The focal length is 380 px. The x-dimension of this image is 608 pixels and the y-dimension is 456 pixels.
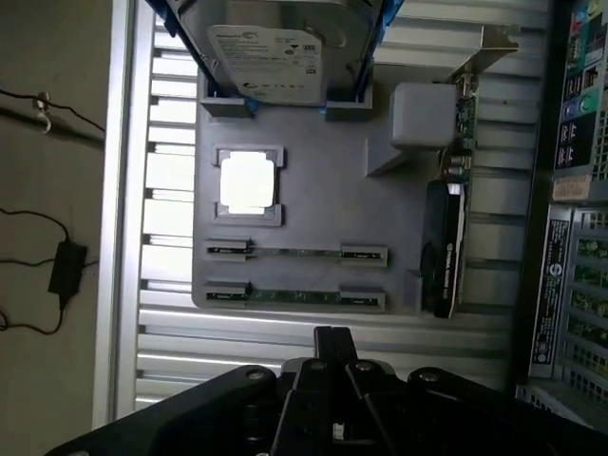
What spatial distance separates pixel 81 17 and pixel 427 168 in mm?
1323

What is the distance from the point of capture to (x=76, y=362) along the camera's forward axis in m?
1.220

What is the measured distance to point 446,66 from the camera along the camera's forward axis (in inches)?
12.34

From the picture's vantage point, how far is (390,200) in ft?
1.016

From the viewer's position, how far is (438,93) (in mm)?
170

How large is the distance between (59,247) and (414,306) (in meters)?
1.252

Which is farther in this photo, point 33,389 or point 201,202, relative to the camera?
point 33,389

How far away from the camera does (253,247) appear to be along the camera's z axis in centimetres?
31.2

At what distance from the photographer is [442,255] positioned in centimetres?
24.3

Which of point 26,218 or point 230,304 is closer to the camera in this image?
point 230,304

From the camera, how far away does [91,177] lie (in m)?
1.183

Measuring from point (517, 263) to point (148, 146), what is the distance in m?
0.335

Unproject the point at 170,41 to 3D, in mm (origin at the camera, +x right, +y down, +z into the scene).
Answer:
(-114, -164, 317)

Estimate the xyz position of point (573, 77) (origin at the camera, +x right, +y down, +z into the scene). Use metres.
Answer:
(0.205, -0.118, 0.281)

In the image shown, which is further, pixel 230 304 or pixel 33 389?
pixel 33 389

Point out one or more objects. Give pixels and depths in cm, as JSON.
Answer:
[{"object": "expansion card", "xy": [446, 256], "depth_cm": 24.0}, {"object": "processor", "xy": [248, 180], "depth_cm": 29.8}, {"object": "hard drive", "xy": [276, 57], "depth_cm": 21.9}]

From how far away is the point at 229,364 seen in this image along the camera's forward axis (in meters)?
0.326

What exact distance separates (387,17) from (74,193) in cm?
127.3
